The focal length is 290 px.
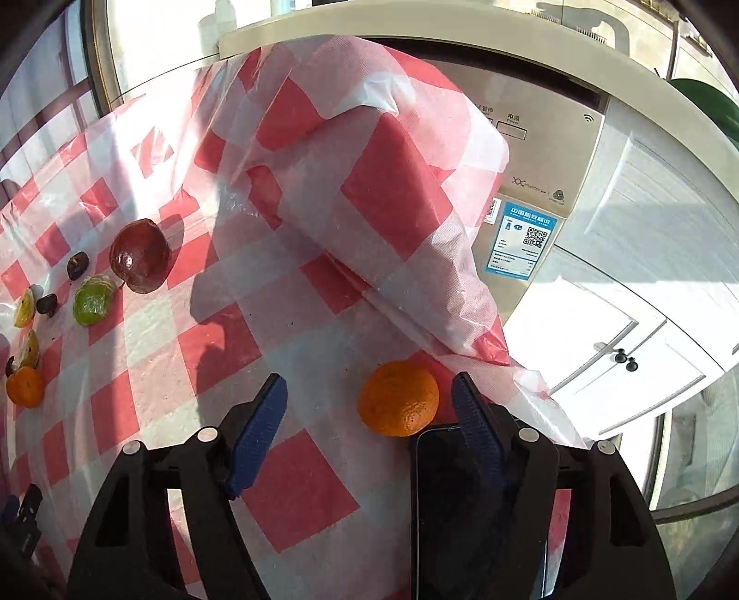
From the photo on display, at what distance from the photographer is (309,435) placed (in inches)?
5.84

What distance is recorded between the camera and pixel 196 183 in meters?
0.26

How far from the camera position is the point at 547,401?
0.438ft

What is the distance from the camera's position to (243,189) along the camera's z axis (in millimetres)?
247

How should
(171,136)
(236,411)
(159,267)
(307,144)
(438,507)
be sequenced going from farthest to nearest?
(171,136)
(159,267)
(307,144)
(438,507)
(236,411)

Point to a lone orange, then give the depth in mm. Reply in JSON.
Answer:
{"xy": [397, 399], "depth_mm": 131}

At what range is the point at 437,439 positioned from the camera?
0.13 m

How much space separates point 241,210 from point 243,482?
0.27 metres

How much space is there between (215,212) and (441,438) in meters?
0.30

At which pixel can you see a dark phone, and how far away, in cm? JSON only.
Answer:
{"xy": [443, 507], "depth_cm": 11.3}

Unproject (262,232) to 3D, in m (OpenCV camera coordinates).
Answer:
(-0.101, -0.069, 0.246)

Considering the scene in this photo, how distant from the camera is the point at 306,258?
22.7 centimetres

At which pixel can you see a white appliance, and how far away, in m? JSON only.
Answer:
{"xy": [544, 151], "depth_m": 0.216}

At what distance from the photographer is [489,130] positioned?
0.16 m

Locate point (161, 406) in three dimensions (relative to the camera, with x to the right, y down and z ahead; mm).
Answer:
(-146, 70, 150)

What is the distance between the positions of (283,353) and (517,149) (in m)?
0.28

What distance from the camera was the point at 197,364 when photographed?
0.561 feet

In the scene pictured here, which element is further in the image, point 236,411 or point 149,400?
point 149,400

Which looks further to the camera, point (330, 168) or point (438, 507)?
point (330, 168)

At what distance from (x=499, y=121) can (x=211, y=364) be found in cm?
32.8
